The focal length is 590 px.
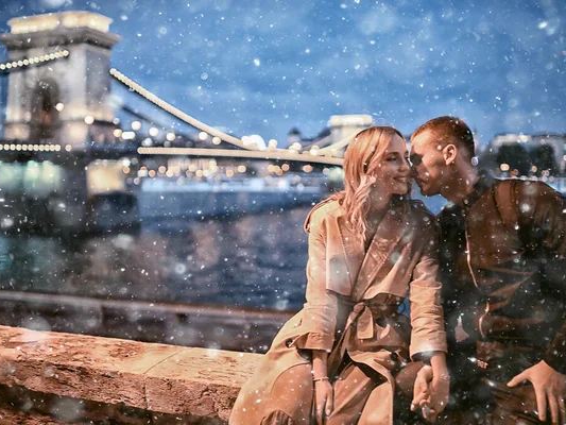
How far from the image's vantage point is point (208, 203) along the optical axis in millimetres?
40625

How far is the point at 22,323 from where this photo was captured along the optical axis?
8010 mm

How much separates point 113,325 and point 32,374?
6550mm

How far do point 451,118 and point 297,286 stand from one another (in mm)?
15978

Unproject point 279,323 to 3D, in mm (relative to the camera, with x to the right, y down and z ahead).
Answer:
(-37, 1314, 7024)

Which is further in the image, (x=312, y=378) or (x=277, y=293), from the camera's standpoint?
(x=277, y=293)

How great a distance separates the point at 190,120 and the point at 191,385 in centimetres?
2265

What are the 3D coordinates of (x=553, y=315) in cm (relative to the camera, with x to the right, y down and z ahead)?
(76, 29, 165)

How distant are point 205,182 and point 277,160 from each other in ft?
57.8

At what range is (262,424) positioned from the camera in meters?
1.61

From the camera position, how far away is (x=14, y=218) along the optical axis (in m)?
27.2

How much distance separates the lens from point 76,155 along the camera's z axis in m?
19.8

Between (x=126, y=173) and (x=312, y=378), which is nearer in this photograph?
(x=312, y=378)

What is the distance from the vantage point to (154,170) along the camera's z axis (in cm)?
2555

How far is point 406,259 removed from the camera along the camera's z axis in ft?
5.58

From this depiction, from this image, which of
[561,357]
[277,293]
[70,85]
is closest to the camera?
[561,357]

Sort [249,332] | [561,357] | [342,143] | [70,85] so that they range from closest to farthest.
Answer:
[561,357] < [249,332] < [342,143] < [70,85]

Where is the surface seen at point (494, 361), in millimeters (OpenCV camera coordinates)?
(601, 425, 1681)

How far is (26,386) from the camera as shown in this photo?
2.50 metres

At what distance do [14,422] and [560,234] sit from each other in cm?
236

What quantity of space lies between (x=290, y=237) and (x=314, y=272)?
24918mm

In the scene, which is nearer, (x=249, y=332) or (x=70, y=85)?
(x=249, y=332)

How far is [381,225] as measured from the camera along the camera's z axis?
5.67ft
